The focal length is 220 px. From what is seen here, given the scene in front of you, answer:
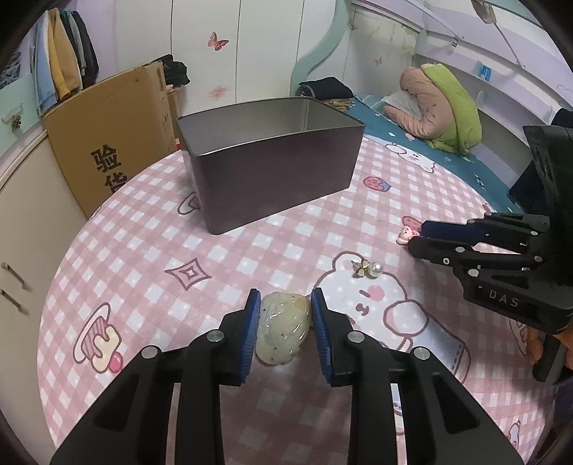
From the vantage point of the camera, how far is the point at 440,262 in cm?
13.3

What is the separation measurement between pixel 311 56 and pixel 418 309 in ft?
5.320

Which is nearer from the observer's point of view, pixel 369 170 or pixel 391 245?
pixel 391 245

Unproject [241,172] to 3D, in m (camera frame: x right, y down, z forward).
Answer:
(-0.029, -0.044, 0.136)

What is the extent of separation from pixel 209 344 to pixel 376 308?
10.7cm

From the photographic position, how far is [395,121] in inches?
48.55

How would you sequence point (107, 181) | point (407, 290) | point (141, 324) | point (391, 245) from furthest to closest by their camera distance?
point (107, 181) > point (391, 245) > point (407, 290) > point (141, 324)

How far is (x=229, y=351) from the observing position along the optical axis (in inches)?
2.91

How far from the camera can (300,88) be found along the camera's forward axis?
1211 mm

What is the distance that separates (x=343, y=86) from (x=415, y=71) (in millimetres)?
551

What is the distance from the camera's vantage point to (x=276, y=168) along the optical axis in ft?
0.488

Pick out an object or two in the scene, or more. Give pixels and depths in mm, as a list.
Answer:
- pearl earring (369, 269): 150 mm
- open tin box (271, 164): 144 mm
- counter (229, 258): 152 mm
- pale jade pendant (283, 327): 114 mm

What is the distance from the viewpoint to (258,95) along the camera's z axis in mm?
1260

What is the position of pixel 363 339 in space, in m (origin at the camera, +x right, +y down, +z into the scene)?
(0.029, 0.038, 0.076)

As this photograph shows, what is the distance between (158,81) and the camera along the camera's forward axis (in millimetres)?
543

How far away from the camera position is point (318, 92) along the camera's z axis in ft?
3.705

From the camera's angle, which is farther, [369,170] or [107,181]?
[107,181]

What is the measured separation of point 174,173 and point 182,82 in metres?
1.098
